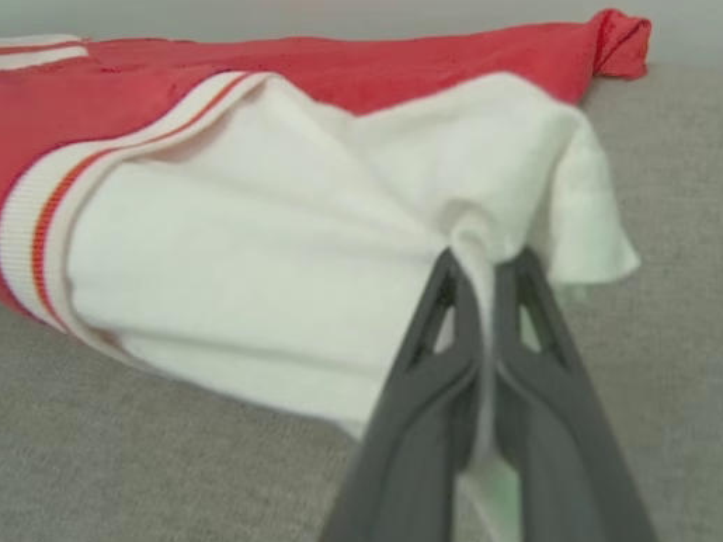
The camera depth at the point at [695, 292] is 228 mm.
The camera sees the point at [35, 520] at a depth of 241 mm.
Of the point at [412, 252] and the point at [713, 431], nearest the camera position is the point at [412, 252].
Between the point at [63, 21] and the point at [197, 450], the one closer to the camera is the point at [197, 450].
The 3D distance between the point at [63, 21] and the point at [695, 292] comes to 618 mm.
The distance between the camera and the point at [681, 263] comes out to 236 mm.
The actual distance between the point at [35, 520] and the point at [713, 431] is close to 216 mm.
